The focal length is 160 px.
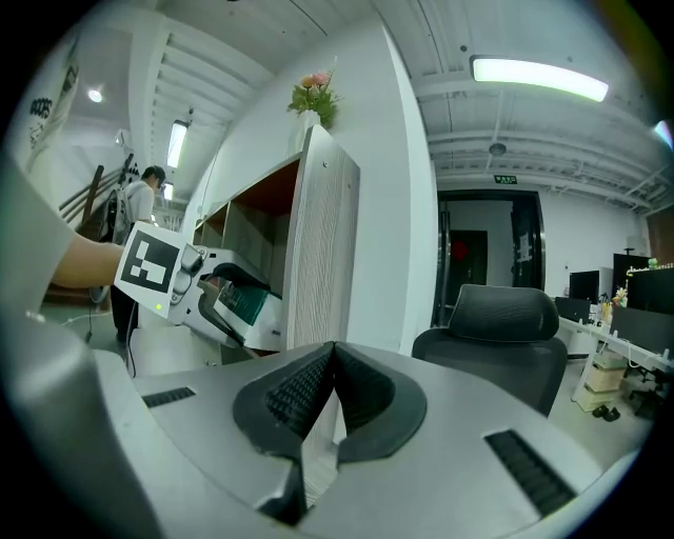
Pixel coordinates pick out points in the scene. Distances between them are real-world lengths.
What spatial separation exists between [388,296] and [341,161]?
0.227m

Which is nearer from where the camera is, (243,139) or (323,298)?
(323,298)

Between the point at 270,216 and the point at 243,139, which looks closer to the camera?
the point at 270,216

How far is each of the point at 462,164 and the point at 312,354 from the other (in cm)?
291.3

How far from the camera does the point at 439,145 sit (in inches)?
58.06

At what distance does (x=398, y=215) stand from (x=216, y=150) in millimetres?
2525

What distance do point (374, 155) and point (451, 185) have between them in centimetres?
278.1

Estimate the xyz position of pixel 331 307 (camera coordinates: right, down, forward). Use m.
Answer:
(-0.009, 0.060, 0.225)

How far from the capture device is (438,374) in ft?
0.197

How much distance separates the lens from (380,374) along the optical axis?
0.218ft

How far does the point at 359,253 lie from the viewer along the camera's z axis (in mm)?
274

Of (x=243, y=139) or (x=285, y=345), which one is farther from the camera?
(x=243, y=139)

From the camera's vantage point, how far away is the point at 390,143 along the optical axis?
25.2 cm

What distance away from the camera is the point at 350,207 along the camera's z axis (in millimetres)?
254

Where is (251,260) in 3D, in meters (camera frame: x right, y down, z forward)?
(-0.217, -0.015, 0.371)

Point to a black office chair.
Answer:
(503, 315)

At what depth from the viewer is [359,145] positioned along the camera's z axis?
0.948 ft

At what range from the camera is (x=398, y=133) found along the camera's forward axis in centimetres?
24.3
